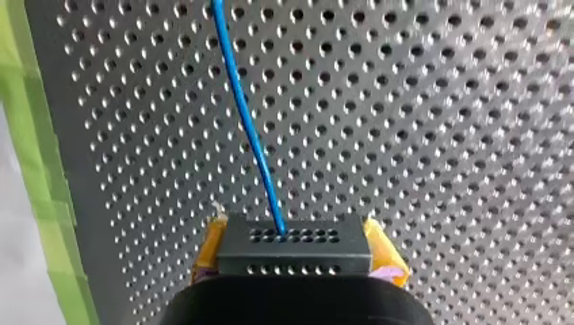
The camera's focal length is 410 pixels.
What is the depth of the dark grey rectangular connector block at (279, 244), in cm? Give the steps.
Actual span ≈ 3.9 cm
Edges: (222, 244), (367, 244)
Apparent span = 367 − 222 = 145 px
Depth = focal length × actual span / apparent span = 410 × 3.9 / 145 = 11.0 cm
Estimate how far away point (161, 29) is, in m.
0.288
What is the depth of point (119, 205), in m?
0.376
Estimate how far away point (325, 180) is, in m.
0.335
